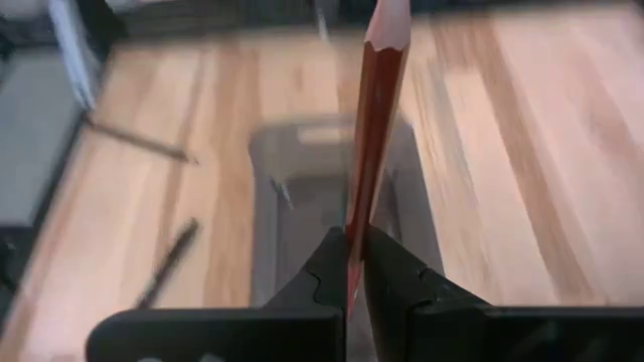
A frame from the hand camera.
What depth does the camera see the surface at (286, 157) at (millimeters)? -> About 284 mm.
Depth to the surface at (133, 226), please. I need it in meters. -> Looks like 0.341 m.
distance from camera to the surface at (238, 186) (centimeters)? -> 35.4 cm or so.
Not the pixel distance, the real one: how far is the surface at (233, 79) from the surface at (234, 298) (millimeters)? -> roughly 280 mm
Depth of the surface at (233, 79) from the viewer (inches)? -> 17.1 in.
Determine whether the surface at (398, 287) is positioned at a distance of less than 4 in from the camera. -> yes
